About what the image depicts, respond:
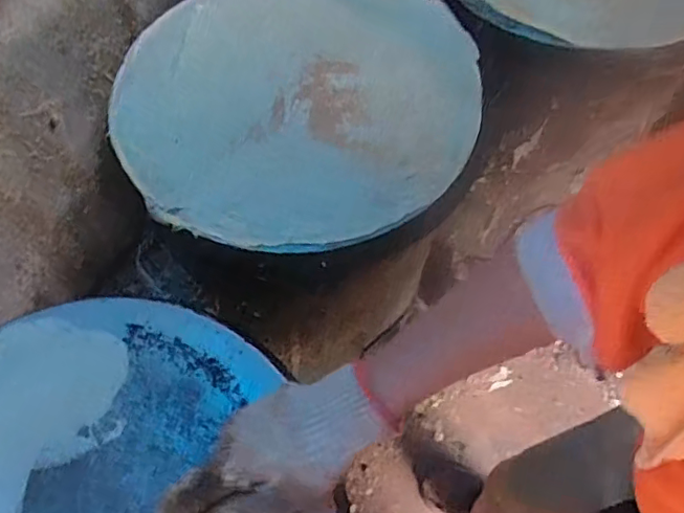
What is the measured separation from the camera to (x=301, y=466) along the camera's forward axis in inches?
14.43

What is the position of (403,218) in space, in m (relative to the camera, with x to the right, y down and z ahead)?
(0.056, -0.035, 0.549)

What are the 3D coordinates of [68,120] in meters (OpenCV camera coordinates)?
(-0.391, -0.194, 0.821)

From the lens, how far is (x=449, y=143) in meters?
0.585

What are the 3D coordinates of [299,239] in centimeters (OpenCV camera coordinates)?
(-3.9, -1.5, 53.1)

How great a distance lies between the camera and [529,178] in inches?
34.99

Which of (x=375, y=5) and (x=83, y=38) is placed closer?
(x=375, y=5)

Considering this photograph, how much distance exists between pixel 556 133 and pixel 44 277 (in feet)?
2.368

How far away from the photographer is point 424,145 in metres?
0.585

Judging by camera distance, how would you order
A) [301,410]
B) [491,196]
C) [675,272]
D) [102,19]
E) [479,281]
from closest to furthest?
[675,272] → [301,410] → [102,19] → [491,196] → [479,281]

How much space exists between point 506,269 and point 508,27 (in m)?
0.516

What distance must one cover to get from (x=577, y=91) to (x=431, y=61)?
21.9 cm

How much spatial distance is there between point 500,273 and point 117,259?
0.676m

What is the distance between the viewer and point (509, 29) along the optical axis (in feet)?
2.248

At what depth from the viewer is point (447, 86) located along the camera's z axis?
605 mm

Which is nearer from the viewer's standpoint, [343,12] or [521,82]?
[343,12]

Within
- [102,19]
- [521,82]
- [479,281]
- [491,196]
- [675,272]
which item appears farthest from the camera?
[479,281]

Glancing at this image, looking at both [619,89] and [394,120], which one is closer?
[394,120]

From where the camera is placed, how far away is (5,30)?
660mm

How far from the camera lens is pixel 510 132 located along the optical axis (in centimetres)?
80.9

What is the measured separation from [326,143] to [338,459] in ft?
1.028

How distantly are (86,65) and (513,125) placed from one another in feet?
1.950

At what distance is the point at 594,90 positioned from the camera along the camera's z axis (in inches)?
28.72
